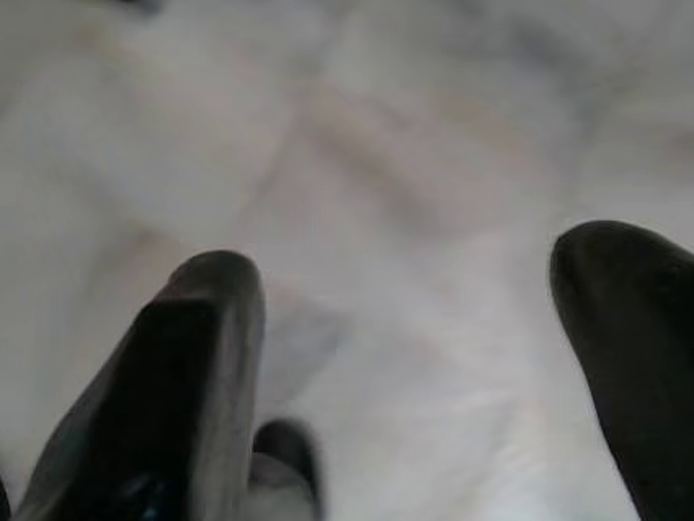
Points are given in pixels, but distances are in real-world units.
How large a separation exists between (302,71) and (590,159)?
1.049 feet

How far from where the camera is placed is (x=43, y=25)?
78.8 centimetres

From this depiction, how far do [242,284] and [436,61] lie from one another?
2.210ft

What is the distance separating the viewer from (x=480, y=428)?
62.1 centimetres

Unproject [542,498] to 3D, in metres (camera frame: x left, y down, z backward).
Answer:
(-0.181, 0.220, -0.611)

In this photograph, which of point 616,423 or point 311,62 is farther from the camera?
point 311,62

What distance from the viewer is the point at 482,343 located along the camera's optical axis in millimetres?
633

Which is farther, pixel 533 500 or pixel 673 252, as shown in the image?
pixel 533 500

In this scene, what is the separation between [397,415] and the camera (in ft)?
2.043

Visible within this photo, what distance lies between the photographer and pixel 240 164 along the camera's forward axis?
2.184 feet

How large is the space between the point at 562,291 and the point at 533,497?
57.4cm

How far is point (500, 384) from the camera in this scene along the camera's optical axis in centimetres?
62.7

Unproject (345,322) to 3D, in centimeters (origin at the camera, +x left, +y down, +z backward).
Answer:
(0.2, 6.0, -63.5)

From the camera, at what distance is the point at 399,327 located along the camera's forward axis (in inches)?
24.99

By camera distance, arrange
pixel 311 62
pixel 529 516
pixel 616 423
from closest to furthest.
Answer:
pixel 616 423 → pixel 529 516 → pixel 311 62

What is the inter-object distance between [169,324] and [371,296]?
1.875 feet

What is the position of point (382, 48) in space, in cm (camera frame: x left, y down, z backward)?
(-3.8, -22.7, -70.9)

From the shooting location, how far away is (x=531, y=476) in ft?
2.015

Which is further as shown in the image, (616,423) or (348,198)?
(348,198)

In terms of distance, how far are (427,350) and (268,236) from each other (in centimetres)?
18.9

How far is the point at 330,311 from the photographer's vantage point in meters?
0.637

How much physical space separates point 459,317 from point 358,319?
97 millimetres

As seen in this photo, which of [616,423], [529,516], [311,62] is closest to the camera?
[616,423]
